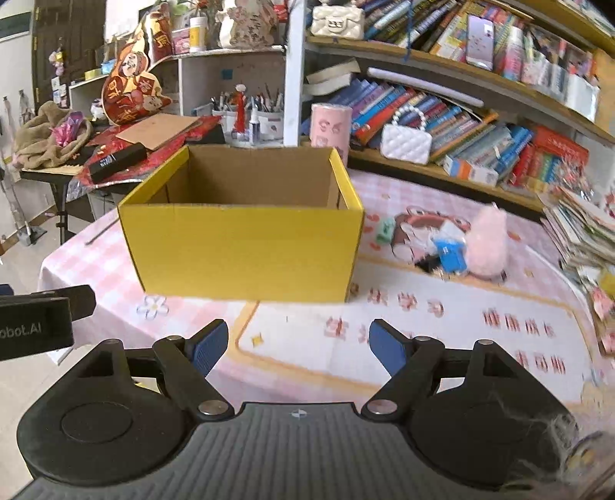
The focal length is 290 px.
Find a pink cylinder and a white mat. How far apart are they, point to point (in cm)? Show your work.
Pink cylinder: at (331, 127), depth ≈ 56.2 cm
White mat: at (346, 355), depth ≈ 27.0 cm
Gap across the image ≈ 37.0 cm
Depth gap = 56.2 − 27.0 = 29.2 cm
Straight-line distance = √(gap across the image² + depth gap²) = √(37.0² + 29.2²) = 47.1 cm
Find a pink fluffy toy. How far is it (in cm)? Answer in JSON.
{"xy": [488, 242], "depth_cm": 34.5}
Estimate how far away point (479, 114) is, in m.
0.59
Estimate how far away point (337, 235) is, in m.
0.27
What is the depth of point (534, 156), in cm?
59.6
